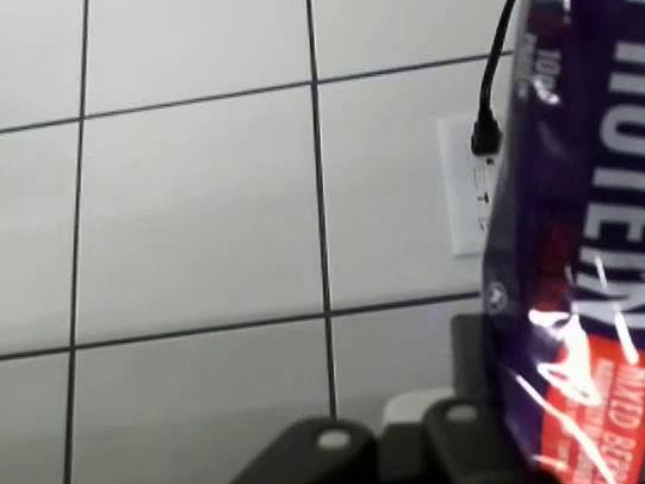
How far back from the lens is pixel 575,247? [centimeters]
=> 13.9 cm
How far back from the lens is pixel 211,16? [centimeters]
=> 78.2 cm
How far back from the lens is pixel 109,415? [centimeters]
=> 67.2 cm
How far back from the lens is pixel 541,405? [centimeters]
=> 15.1 cm
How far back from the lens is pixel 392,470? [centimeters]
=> 12.3 cm
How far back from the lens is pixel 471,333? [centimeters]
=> 15.4 cm
